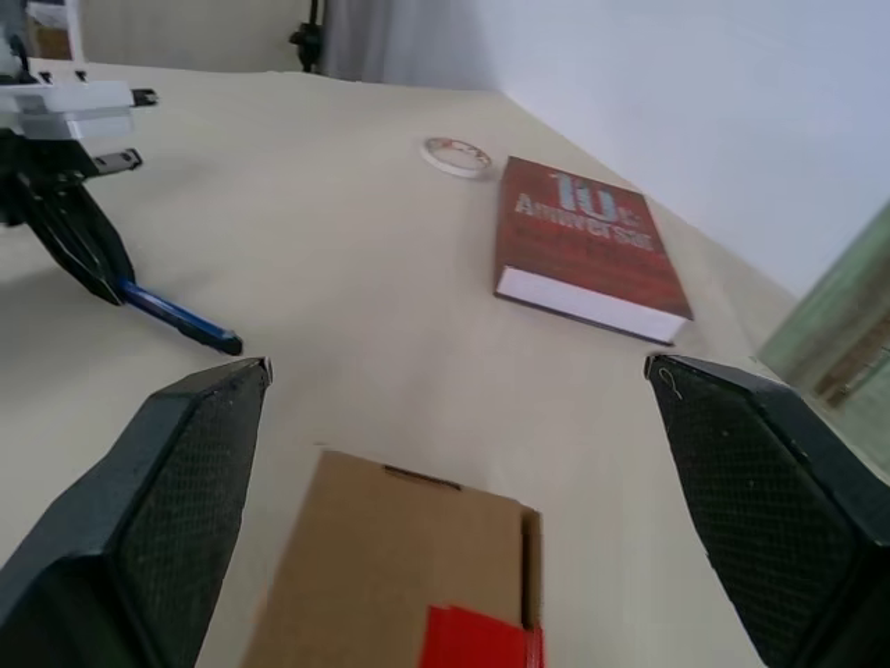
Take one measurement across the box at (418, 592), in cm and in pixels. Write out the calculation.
Actual size ≈ 9.9 cm
Edge pixels: (282, 557), (537, 623)
Size in pixels = √((537 − 282)² + (623 − 557)²) = 263 px
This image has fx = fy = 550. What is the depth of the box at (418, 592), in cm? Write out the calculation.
Distance from the camera = focal length × actual size ÷ size in pixels = 550 × 9.9 ÷ 263 = 20.7 cm
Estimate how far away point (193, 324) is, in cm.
33.2
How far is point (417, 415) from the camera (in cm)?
34.3
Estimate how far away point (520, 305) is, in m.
0.47
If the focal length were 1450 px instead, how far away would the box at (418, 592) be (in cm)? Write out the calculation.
Distance from the camera = focal length × actual size ÷ size in pixels = 1450 × 9.9 ÷ 263 = 54.6 cm
